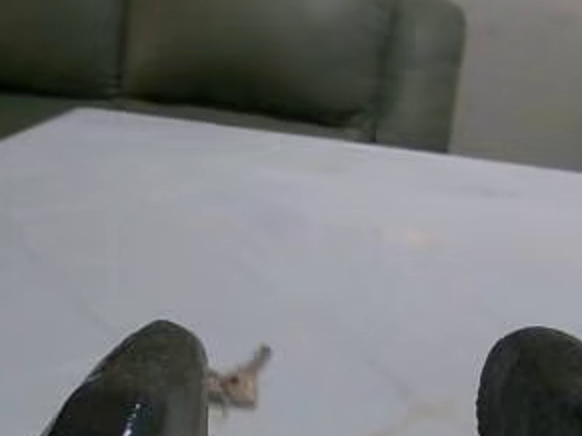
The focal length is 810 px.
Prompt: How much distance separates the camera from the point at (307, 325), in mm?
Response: 426 mm

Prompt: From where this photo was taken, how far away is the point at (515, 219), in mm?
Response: 740 mm

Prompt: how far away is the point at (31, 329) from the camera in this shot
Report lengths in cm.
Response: 37.9 cm

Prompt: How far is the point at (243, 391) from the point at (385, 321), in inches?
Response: 5.0 in

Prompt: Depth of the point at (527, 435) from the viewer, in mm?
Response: 86 mm

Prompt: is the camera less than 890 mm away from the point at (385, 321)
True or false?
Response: True

